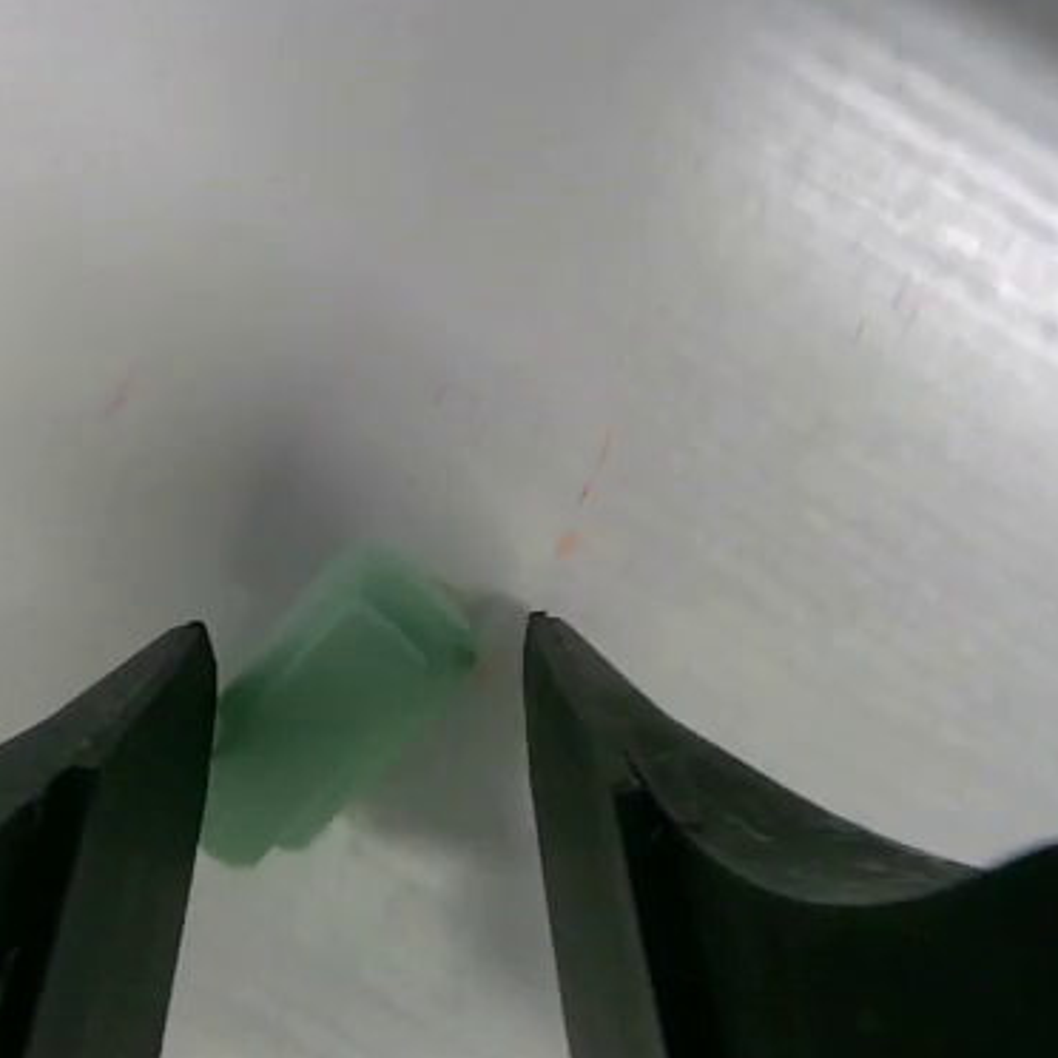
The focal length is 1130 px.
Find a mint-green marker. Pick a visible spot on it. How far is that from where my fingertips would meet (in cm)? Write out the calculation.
Where the fingertips would meet: pixel (367, 645), depth ≈ 14.9 cm
Mint-green marker: pixel (373, 649), depth ≈ 14.7 cm
Ahead = object depth - fingertip depth = 14.7 - 14.9 = -0.2 cm
Right of the fingertips ≈ 0.1 cm
Down from the fingertips ≈ 0.0 cm
Straight-line distance = sqrt(ahead^2 + right^2 + down^2) = sqrt((-0.2)^2 + 0.1^2 + 0.0^2) = 0.2 cm
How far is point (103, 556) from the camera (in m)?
0.16
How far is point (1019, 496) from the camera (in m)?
0.14
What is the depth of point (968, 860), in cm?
15.2
